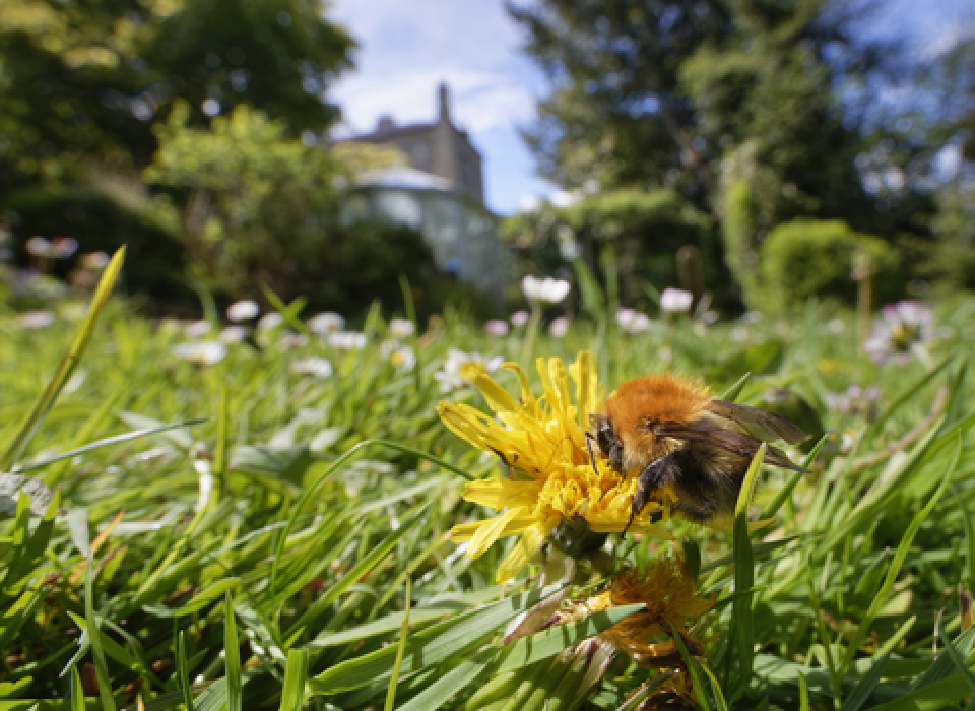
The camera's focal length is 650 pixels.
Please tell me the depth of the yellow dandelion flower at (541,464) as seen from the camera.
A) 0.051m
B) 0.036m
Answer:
A
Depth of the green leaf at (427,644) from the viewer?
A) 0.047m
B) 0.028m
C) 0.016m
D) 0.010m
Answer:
A
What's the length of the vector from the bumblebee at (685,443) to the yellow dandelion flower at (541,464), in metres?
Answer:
0.011m
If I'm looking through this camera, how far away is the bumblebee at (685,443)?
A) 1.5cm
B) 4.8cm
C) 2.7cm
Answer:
B
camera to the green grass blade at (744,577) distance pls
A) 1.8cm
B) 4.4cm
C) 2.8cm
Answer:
B
